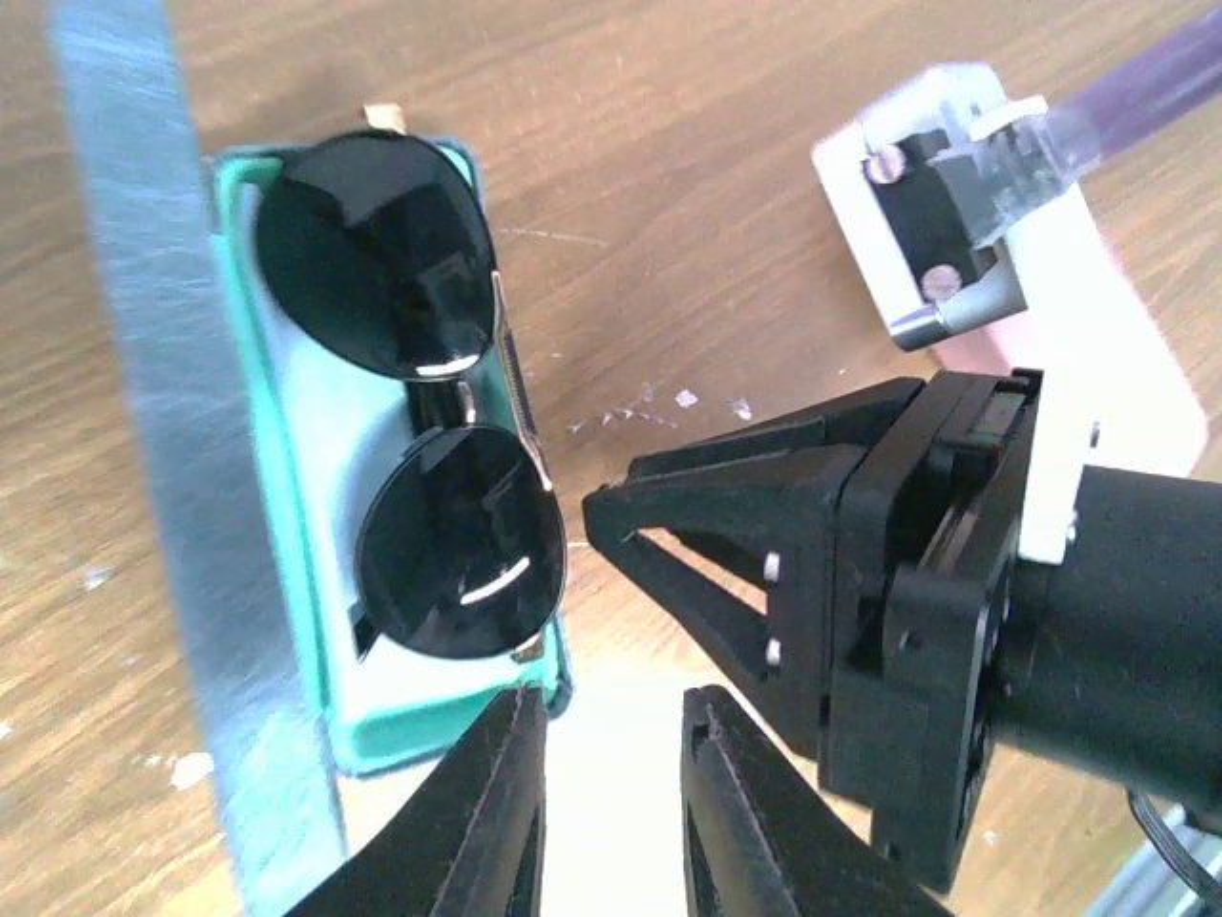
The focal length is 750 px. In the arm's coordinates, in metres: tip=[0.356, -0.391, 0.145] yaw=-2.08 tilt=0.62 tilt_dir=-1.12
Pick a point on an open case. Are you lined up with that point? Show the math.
Open case: at (411, 711)
Going straight down, the gripper lands at: (456, 621)
Error right in the picture ≈ -0.010 m
Error up in the picture ≈ -0.026 m
Picture right, in the arm's axes = (cos(yaw), sin(yaw)) = (cos(-2.08), sin(-2.08)) = (-0.487, -0.873)
Picture up, in the arm's axes = (-sin(yaw), cos(yaw)) = (0.873, -0.487)
Move = error right × picture right + error up × picture up = -0.010 × (-0.487, -0.873) + (-0.026) × (0.873, -0.487) = (-0.018, 0.021) m
Target = tip + move = (0.356, -0.391) + (-0.018, 0.021) = (0.338, -0.370) m
Distance to move = √((-0.018)² + 0.021²) = 0.028 m
Lined up (within 0.02 m)? 0.028 ≥ 0.02, so no
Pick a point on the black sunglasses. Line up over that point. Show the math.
Black sunglasses: at (430, 383)
Going straight down, the gripper lands at: (456, 621)
Error right in the picture ≈ -0.007 m
Error up in the picture ≈ 0.061 m
Picture right, in the arm's axes = (cos(yaw), sin(yaw)) = (cos(-2.08), sin(-2.08)) = (-0.487, -0.873)
Picture up, in the arm's axes = (-sin(yaw), cos(yaw)) = (0.873, -0.487)
Move = error right × picture right + error up × picture up = -0.007 × (-0.487, -0.873) + 0.061 × (0.873, -0.487) = (0.057, -0.024) m
Target = tip + move = (0.356, -0.391) + (0.057, -0.024) = (0.413, -0.415) m
Distance to move = √(0.057² + (-0.024)²) = 0.062 m
Lined up before moving (within 0.02 m)? 0.062 ≥ 0.02, so no
